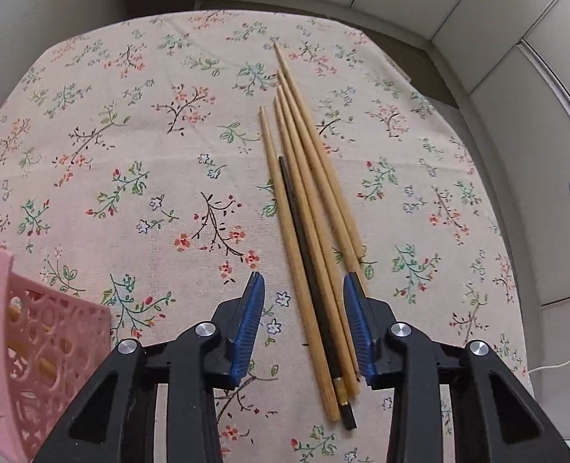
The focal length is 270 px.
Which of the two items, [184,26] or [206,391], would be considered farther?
[184,26]

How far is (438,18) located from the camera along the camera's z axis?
68.9cm

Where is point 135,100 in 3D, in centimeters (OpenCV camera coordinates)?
(-13.4, -11.2, 18.6)

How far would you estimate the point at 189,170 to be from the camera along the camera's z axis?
17.8 centimetres

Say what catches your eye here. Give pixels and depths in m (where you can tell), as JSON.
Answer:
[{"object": "flowered tablecloth", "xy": [134, 128], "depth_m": 0.179}, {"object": "pink lattice basket", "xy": [27, 321]}]

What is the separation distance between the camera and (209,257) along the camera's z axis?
0.161 m

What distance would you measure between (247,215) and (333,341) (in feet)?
0.325

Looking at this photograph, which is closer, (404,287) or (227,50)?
(404,287)

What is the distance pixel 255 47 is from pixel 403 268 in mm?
257

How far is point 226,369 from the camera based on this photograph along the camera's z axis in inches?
2.69

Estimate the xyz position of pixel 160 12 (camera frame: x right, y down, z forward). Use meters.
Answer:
(-0.387, -0.627, 0.512)

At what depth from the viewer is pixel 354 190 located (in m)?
0.202

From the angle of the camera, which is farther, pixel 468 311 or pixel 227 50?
pixel 227 50

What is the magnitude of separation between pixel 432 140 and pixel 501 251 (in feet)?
0.493

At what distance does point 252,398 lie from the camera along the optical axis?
0.447ft

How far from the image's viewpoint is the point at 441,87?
80.1cm

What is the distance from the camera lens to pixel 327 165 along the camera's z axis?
0.196 meters

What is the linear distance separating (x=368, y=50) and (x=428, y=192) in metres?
0.205
